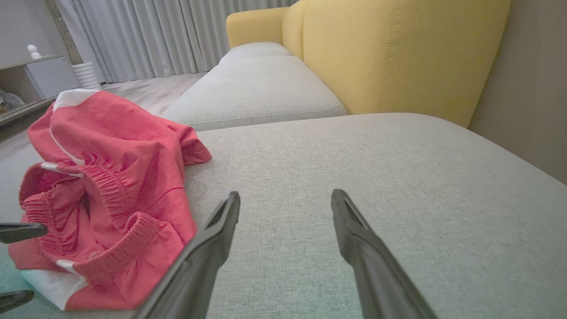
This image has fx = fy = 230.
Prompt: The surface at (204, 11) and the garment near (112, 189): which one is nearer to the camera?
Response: the garment near (112, 189)

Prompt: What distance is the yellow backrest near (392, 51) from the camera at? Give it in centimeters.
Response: 54.2 centimeters

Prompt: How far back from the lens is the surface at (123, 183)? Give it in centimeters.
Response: 18.5 centimeters

